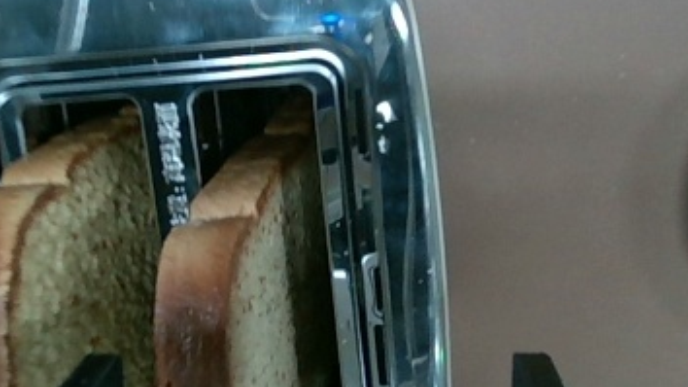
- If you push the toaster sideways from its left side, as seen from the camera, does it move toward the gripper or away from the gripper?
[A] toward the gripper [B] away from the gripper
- A
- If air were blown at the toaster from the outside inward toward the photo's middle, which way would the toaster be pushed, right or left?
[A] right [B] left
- A
